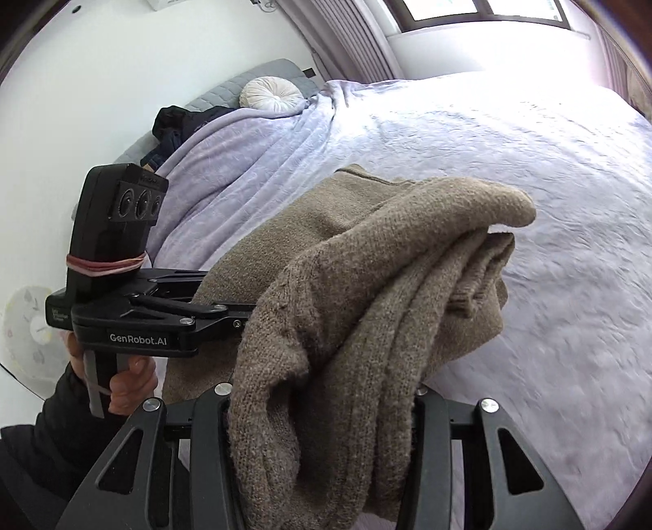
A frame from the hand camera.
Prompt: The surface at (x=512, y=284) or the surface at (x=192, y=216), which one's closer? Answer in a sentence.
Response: In this photo, of the surface at (x=192, y=216) and the surface at (x=512, y=284), the one closer to the camera is the surface at (x=512, y=284).

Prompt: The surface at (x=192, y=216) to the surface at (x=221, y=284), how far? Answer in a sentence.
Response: The distance of the surface at (x=192, y=216) from the surface at (x=221, y=284) is about 70.1 cm.

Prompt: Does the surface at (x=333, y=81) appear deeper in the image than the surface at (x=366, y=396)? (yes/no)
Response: yes

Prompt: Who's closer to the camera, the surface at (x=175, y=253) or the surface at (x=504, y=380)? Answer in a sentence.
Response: Depth-wise, of the surface at (x=175, y=253) and the surface at (x=504, y=380), the nearer is the surface at (x=504, y=380).

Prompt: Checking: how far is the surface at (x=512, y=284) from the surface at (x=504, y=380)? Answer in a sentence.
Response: In the real scene, the surface at (x=512, y=284) and the surface at (x=504, y=380) are separated by 11.6 cm, point to point.

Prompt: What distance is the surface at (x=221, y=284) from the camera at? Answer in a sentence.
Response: By my estimate, the surface at (x=221, y=284) is 16.3 cm from the camera.

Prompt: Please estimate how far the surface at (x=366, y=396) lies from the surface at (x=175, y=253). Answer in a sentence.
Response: The estimated distance from the surface at (x=175, y=253) to the surface at (x=366, y=396) is 75.6 cm.

